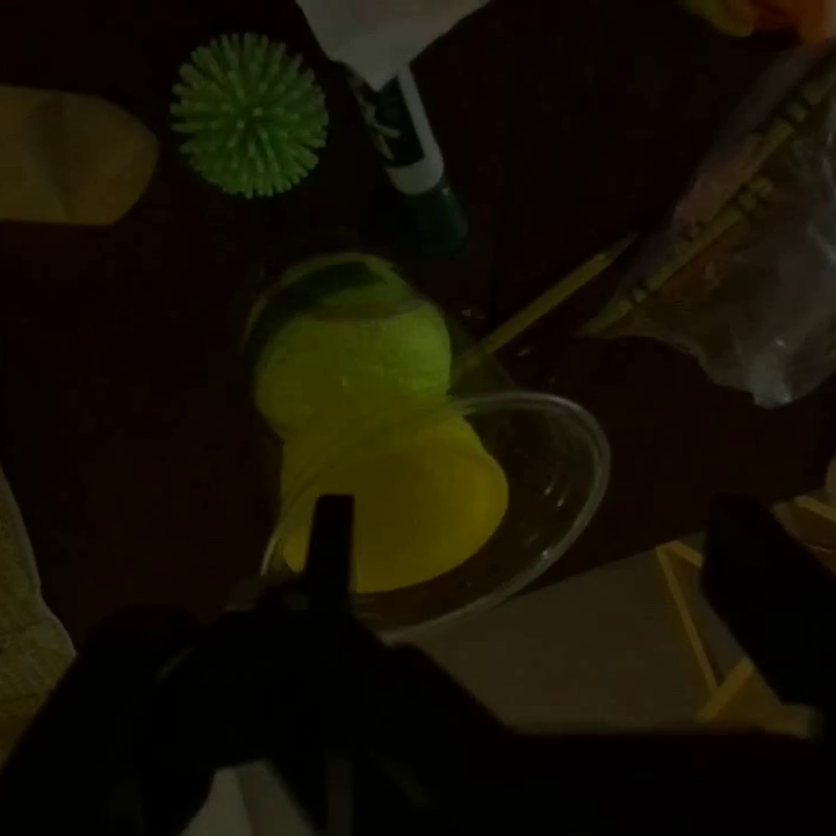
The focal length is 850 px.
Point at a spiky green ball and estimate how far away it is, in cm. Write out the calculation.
Position in the image: (249, 108)
Edge pixels: (173, 114), (326, 114)
Apparent size = 326 - 173 = 153 px
True size ≈ 3.8 cm
Distance from the camera = focal length · true size / apparent size = 850 · 3.8 / 153 = 21.1 cm
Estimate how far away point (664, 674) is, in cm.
145.8
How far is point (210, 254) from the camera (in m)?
0.26
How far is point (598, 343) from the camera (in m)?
0.36
